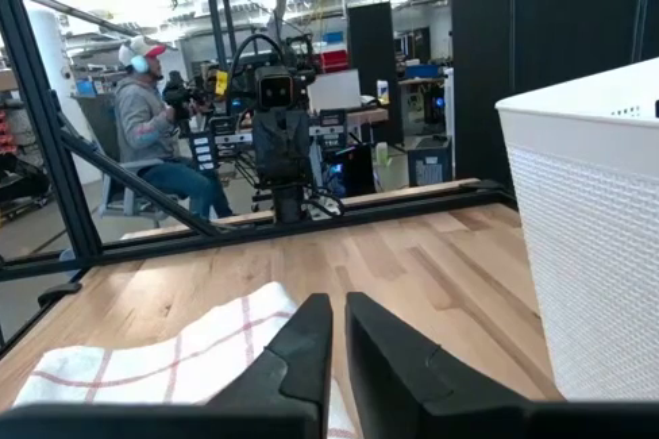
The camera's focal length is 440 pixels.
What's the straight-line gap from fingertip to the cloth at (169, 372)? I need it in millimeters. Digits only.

254

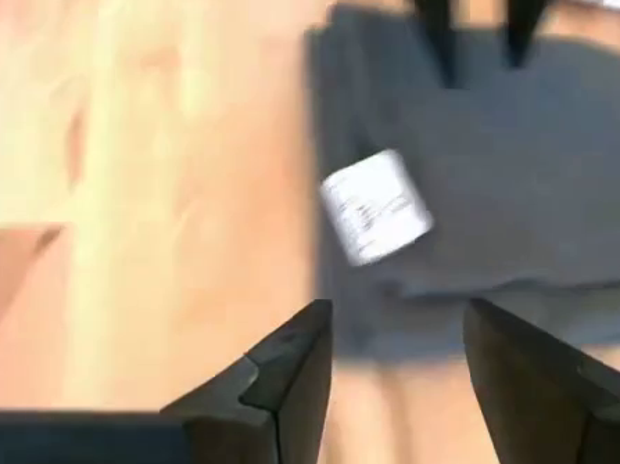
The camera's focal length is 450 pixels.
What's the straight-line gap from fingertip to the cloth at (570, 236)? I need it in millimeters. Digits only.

207

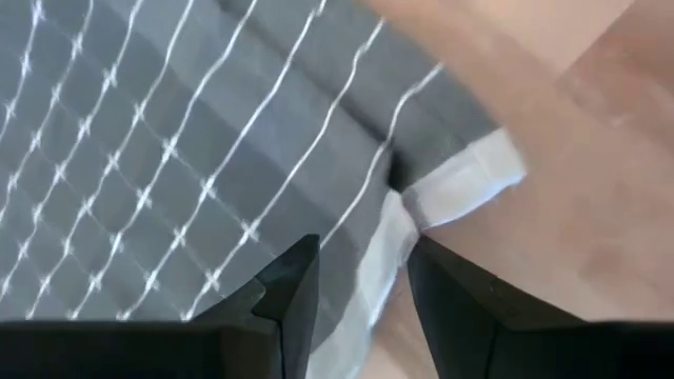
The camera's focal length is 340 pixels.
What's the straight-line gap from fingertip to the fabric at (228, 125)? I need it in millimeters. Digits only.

96

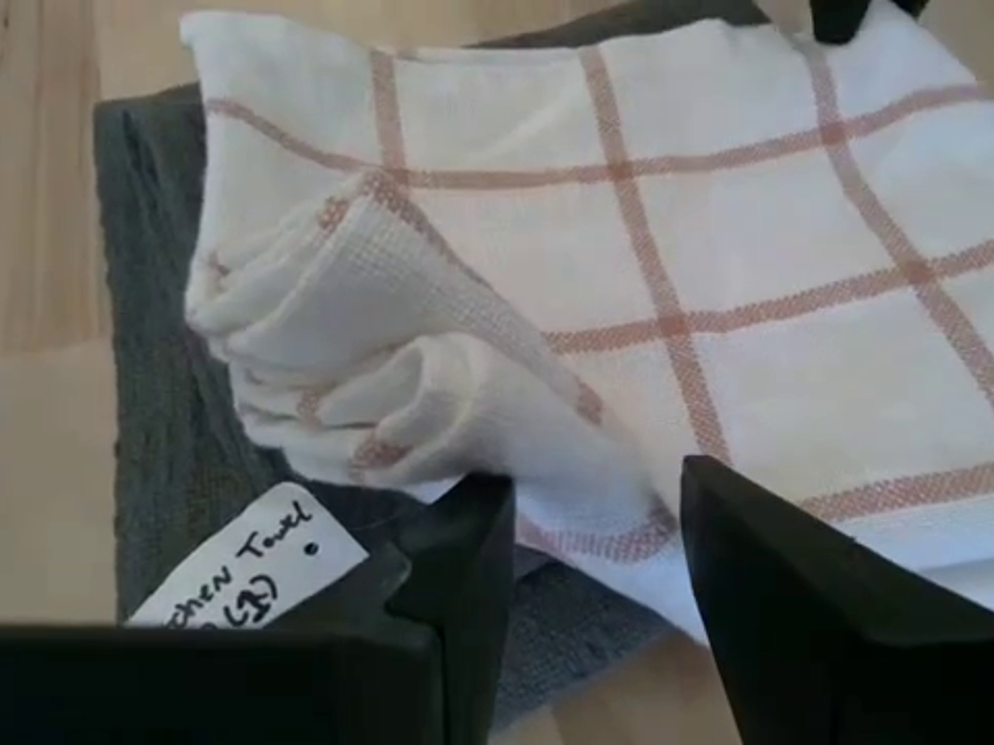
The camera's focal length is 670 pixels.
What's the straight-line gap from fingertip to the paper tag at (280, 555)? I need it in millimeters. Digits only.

67

